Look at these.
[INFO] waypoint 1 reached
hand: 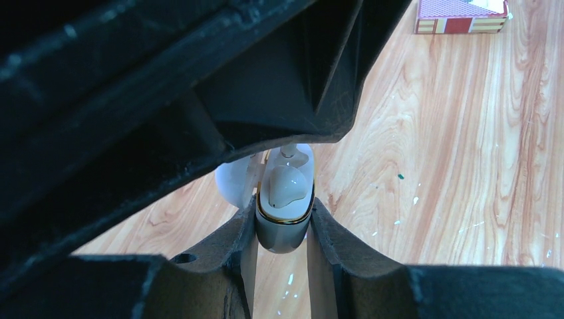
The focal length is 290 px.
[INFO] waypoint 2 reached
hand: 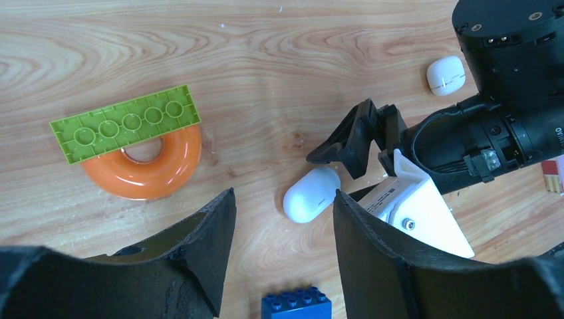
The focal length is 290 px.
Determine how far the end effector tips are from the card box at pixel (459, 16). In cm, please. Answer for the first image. The straight-line distance between the gripper tips and the card box at pixel (459, 16) is 32.2 cm.
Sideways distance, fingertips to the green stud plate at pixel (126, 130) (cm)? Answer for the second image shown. With respect to the gripper tips, the lateral displacement of the green stud plate at pixel (126, 130) is 12.0 cm left.
